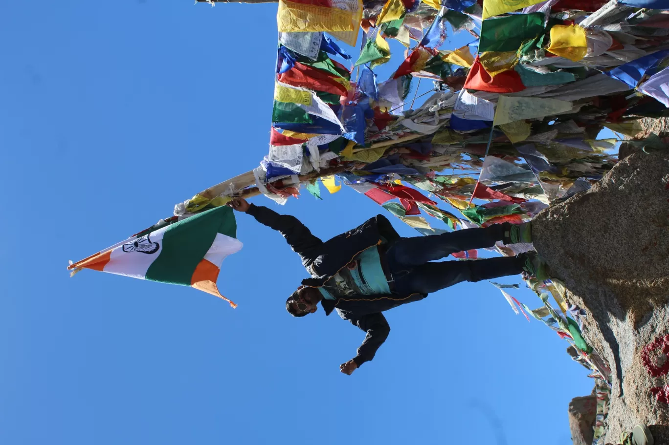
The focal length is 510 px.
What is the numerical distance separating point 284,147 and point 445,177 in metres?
1.73

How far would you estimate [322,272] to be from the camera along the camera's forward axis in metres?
4.00

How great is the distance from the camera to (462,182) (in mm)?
5125

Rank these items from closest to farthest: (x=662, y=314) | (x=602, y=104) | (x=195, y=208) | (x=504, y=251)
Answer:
(x=662, y=314), (x=602, y=104), (x=195, y=208), (x=504, y=251)

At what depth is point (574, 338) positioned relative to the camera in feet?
18.2

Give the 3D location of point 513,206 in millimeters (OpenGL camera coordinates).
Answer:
(1754, 154, -5051)

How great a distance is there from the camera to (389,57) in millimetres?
3807

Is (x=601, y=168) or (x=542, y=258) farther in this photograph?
(x=601, y=168)

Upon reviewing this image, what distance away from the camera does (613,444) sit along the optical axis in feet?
11.1

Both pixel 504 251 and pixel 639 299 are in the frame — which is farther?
pixel 504 251

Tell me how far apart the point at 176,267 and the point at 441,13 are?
286 centimetres

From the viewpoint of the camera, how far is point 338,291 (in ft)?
13.4

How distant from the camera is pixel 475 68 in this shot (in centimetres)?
336

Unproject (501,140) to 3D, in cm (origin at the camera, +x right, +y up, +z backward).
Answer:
(132, 65, -407)

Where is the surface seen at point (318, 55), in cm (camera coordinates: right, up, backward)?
(-12, 120, -368)

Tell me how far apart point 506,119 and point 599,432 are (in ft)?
15.0

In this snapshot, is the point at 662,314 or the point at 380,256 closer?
the point at 662,314

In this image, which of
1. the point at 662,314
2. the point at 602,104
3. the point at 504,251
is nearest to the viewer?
the point at 662,314

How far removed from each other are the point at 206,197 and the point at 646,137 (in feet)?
10.8

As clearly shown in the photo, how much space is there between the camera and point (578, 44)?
2.84m

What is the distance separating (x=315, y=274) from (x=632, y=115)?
2617 millimetres

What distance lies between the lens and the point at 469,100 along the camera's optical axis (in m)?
3.54

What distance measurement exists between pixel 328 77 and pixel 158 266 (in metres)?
2.07
